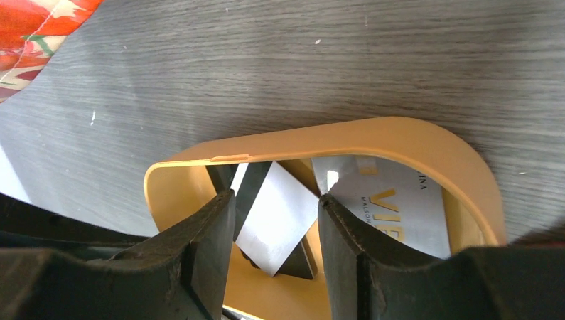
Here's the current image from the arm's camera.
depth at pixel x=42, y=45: 136 millimetres
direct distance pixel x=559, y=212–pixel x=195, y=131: 191 millimetres
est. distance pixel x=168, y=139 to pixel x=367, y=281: 203 millimetres
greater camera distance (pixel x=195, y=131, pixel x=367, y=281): Pixel x=195, y=131
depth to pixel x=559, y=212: 108 millimetres
